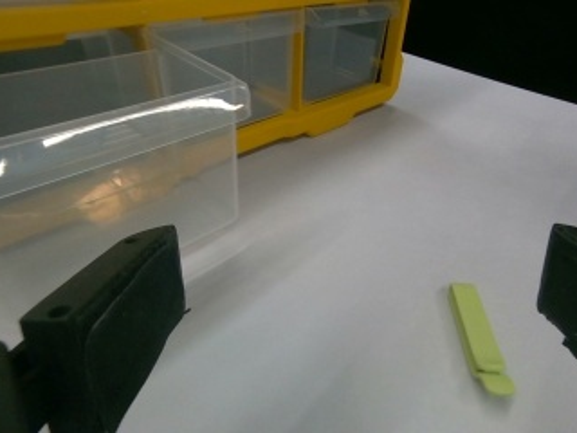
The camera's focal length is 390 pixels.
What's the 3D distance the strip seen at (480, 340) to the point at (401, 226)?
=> Estimated: 3.8 inches.
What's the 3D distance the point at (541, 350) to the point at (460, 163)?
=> Estimated: 7.2 inches.
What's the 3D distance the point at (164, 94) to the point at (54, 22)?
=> Estimated: 2.3 inches.
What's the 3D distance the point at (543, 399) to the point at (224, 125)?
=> Estimated: 7.4 inches.
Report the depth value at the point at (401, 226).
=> It's about 10.2 inches away.
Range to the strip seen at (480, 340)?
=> I'd say 7.1 inches.
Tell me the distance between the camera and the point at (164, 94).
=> It's about 8.9 inches away.
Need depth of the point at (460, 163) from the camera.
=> Its depth is about 12.9 inches.
